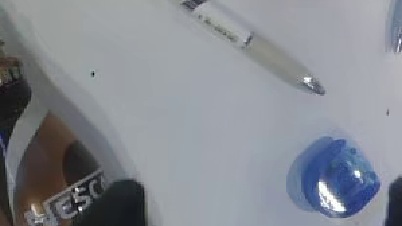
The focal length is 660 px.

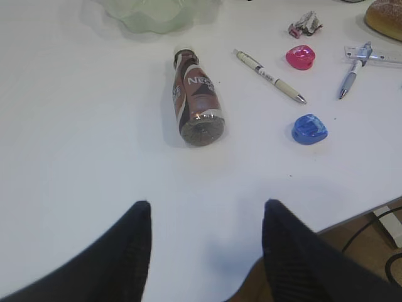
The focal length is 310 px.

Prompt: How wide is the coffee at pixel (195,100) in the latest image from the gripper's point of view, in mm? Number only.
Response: 56

